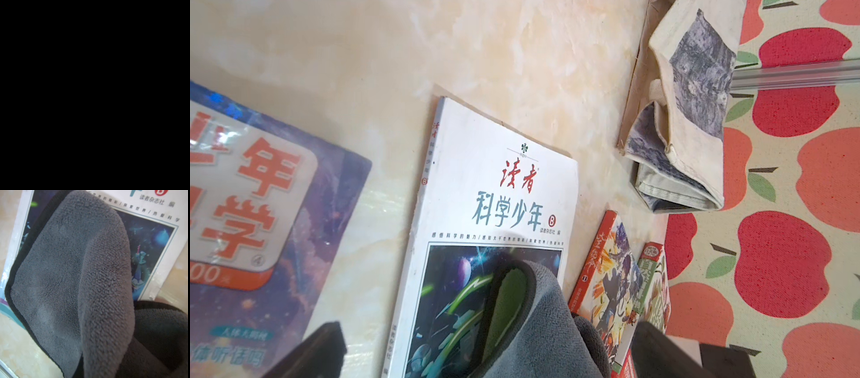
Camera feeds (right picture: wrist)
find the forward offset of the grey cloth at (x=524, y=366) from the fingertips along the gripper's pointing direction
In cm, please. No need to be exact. About 7 cm.
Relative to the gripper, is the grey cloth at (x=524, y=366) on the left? No.
